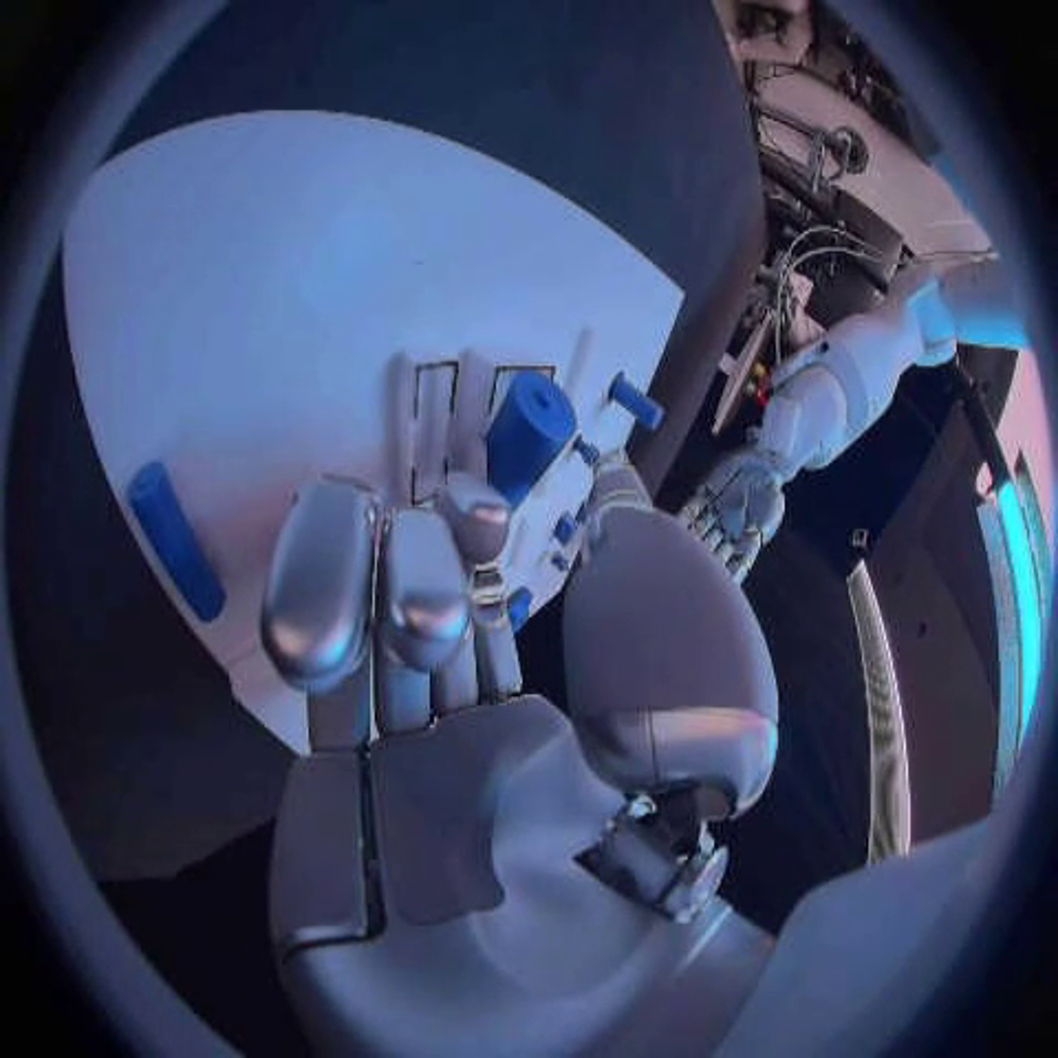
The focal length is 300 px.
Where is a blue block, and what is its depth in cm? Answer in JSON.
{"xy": [649, 413], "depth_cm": 20.3}
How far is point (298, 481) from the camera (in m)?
0.099
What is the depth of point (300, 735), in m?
0.149
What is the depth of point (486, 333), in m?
0.127
